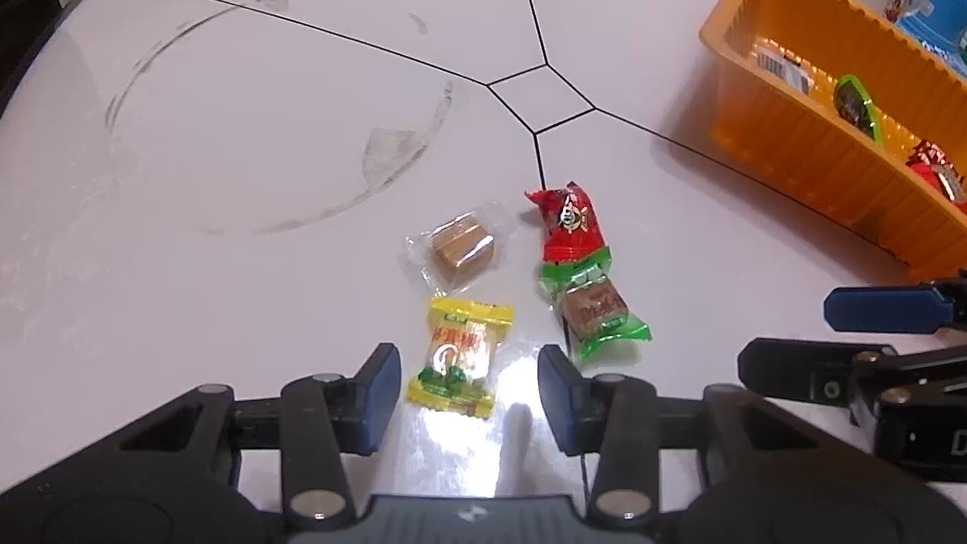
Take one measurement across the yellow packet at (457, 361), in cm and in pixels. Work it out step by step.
Physical size: about 4.3 cm
Edge pixels: (447, 410), (471, 301)
Size in the image = sqrt((471 - 447)^2 + (410 - 301)^2) = 112 px
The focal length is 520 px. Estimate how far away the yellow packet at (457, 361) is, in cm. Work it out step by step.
Depth = focal length * physical size / size in the image = 520 * 4.3 / 112 = 20.0 cm
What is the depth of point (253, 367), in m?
0.189
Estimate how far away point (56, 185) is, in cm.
23.1
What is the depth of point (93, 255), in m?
0.209
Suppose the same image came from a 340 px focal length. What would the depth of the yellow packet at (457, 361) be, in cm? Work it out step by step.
Depth = focal length * physical size / size in the image = 340 * 4.3 / 112 = 13.1 cm
